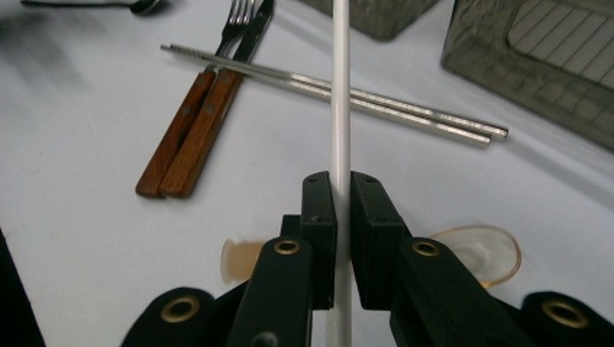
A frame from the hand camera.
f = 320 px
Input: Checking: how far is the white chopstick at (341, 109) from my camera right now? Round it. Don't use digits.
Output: four inches
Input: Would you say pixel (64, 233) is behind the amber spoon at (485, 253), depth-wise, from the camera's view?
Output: yes
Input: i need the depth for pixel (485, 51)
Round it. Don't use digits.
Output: seven inches
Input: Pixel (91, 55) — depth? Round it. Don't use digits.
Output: eleven inches
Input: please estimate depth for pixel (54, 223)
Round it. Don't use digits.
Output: seven inches
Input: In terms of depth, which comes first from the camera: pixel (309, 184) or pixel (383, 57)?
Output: pixel (309, 184)
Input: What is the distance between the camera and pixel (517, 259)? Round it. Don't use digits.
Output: six inches
